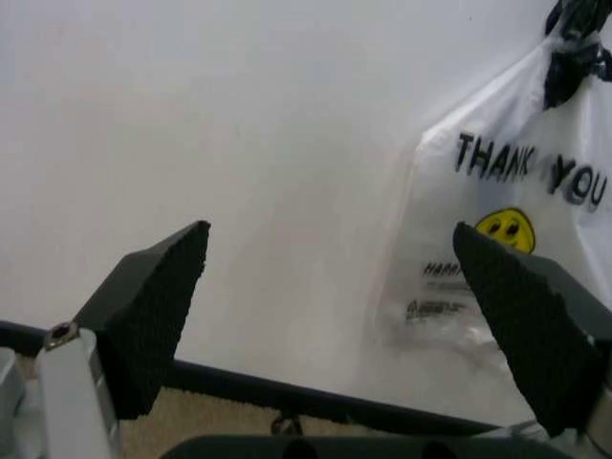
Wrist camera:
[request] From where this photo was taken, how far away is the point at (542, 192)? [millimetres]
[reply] The point at (542, 192) sits about 431 mm away.
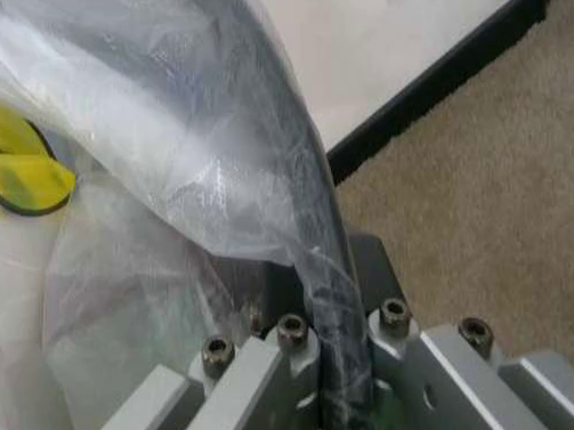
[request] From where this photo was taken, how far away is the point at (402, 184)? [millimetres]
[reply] The point at (402, 184) sits about 526 mm away.
